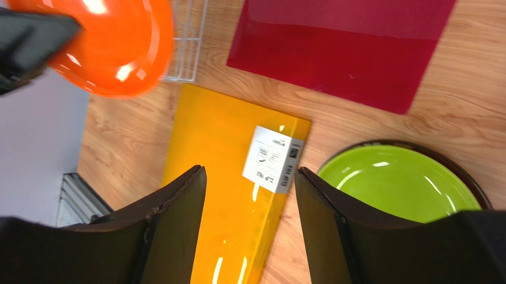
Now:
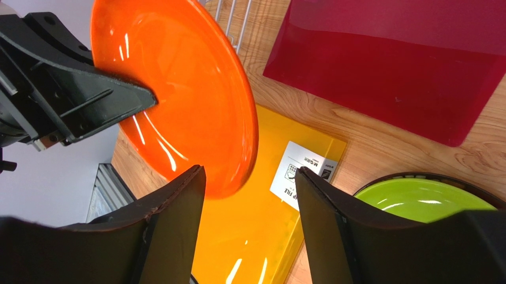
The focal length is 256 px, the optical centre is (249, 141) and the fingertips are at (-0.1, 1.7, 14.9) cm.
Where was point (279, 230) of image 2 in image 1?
[254, 213]
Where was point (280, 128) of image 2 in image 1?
[247, 114]
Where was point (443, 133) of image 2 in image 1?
[392, 103]
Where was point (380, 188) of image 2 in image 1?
[343, 159]
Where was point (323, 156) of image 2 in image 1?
[289, 136]
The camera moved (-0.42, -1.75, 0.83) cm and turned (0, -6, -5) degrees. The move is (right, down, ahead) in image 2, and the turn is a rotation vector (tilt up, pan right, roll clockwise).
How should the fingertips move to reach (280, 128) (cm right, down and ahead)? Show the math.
Match in image 1: (247, 114)
Lens distortion: small
Without the rotation = (247, 114) rotated by (0, 6, 5) degrees = (276, 115)
Shift in y = 115 − 128 = -13 px
Pixels from centre = 115 − 141 = -26 px
Depth = (focal length × move down − pixels from centre × move ahead) / shift = (256 × (-1.75) − (-26) × 0.83) / (-13) = (-448 − (-21.58)) / (-13) = -426.42 / (-13) = 32.8 cm
Right of the camera = (x − centre x) × depth / focal length = (280 − 249) × 32.8 / 256 = 4.0 cm
Down from the camera = (y − centre y) × depth / focal length = (128 − 141) × 32.8 / 256 = -1.7 cm
Offset = (right, down, depth) − fingertips = (4.0, -1.7, 32.8) − (-0.1, 1.7, 14.9) = (4.1, -3.4, 17.9) cm
Is that point where the fingertips would close? no
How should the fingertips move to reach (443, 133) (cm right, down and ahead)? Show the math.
Match in image 1: (392, 103)
Lens distortion: small
Without the rotation = (392, 103) rotated by (0, 6, 5) degrees = (433, 115)
Shift in y = 115 − 133 = -18 px
Pixels from centre = 115 − 141 = -26 px
Depth = (focal length × move down − pixels from centre × move ahead) / shift = (256 × (-1.75) − (-26) × 0.83) / (-18) = (-448 − (-21.58)) / (-18) = -426.42 / (-18) = 23.7 cm
Right of the camera ≈ 18.2 cm
Down from the camera ≈ -0.8 cm
Offset = (right, down, depth) − fingertips = (18.2, -0.8, 23.7) − (-0.1, 1.7, 14.9) = (18.3, -2.5, 8.8) cm
Is that point where the fingertips would close? no
